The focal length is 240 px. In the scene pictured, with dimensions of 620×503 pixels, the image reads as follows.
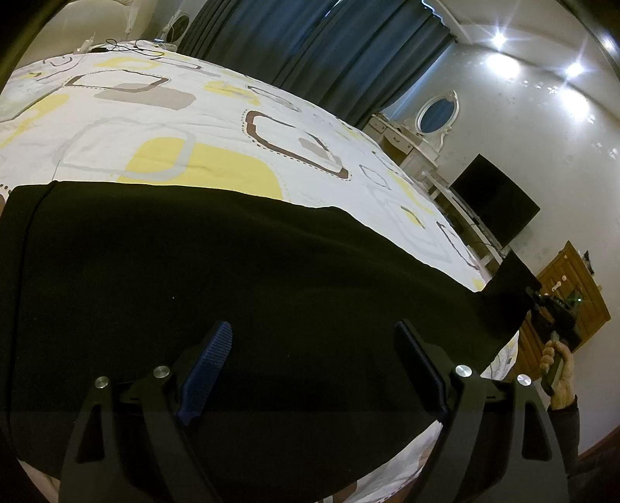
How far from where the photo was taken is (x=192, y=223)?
141mm

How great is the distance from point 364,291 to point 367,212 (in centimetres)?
23.9

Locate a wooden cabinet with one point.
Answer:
[574, 279]

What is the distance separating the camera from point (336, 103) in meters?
2.741

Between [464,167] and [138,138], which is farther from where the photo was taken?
[464,167]

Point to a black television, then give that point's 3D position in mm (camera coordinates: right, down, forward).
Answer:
(494, 205), at (1597, -461, 1592)

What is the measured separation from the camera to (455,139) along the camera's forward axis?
2183 mm

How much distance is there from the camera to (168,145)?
224 millimetres

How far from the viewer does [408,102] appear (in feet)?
9.148

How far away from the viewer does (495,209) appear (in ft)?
5.170

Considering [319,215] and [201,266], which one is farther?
[319,215]

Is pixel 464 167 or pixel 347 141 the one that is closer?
pixel 347 141

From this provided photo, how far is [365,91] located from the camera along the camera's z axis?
2.649 metres

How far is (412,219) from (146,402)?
2.144 feet

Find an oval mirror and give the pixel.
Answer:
(436, 116)

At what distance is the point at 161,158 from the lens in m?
0.202

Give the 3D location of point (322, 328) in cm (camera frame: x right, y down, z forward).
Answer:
(0.7, 4.8, 15.6)

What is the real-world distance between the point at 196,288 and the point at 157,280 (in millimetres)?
24

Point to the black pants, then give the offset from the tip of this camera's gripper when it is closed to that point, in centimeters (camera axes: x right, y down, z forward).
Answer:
(240, 286), offset (-4.5, -1.7, 1.4)

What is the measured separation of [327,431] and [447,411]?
84 millimetres

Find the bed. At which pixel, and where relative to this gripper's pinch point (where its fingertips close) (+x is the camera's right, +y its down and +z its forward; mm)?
(163, 128), offset (-205, -213, 111)

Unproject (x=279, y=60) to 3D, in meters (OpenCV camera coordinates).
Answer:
(-0.399, -2.388, 2.101)
